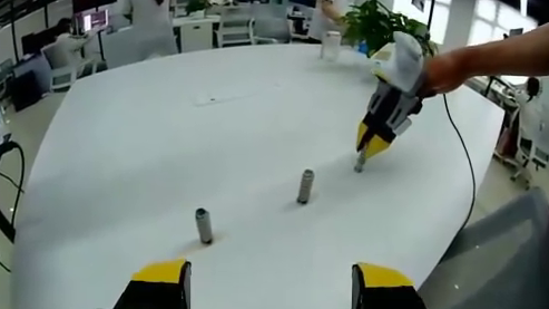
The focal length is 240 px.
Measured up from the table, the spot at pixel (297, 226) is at 0.000 m.
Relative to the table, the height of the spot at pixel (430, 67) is 0.209 m.
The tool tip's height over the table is 0.140 m.
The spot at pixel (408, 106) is 0.144 m above the table.
